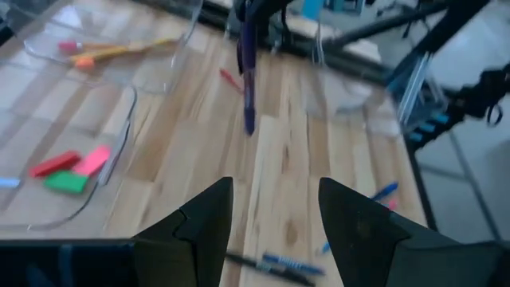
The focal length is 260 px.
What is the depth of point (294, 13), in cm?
61.2
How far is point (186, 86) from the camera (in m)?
0.440
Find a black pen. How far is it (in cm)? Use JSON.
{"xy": [284, 273], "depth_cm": 32.0}
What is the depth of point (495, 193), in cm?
164.9
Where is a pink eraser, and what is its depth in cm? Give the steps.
Location: (91, 163)
Edge pixels: (79, 173), (109, 148)
Size in the image = sqrt((109 - 79)^2 + (173 - 148)^2) = 39 px
True size: about 4.6 cm
Distance = focal length * true size / size in the image = 260 * 4.6 / 39 = 30.7 cm
